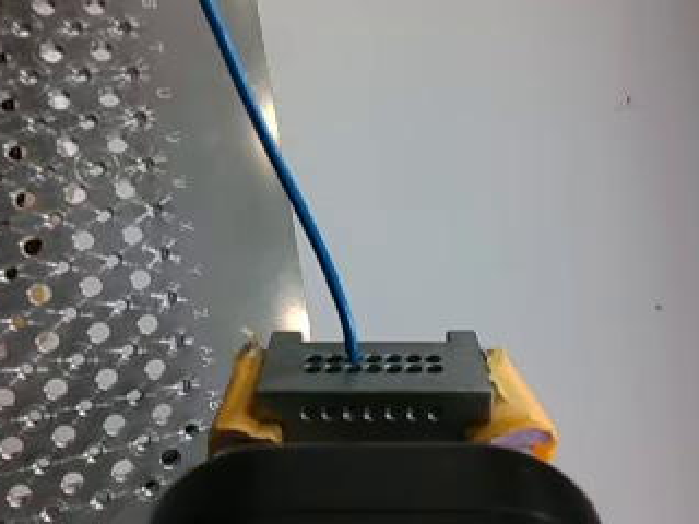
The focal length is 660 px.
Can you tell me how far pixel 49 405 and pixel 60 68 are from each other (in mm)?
141

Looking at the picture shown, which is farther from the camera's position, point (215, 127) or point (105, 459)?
point (215, 127)

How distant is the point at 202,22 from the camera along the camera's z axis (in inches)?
12.04

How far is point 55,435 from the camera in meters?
0.274

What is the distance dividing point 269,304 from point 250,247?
28mm

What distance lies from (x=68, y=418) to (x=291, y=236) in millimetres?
124

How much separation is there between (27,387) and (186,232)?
0.091 metres

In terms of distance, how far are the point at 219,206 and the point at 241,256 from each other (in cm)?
2.5

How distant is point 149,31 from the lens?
0.975ft

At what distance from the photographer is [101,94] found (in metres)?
0.290

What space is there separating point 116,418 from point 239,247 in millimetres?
91

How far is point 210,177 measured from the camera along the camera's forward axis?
0.303 m

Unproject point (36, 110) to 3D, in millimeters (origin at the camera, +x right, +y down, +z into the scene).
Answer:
(-130, -63, 279)

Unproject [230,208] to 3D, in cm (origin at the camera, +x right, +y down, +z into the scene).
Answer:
(-5.5, -2.5, 30.5)

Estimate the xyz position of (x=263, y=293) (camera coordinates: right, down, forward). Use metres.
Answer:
(-0.040, 0.015, 0.308)

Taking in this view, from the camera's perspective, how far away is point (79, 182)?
0.929 feet

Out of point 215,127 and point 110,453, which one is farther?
point 215,127

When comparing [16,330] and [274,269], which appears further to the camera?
[274,269]

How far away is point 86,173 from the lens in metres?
0.284

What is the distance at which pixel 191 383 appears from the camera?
294 mm

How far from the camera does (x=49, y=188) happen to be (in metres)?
0.279
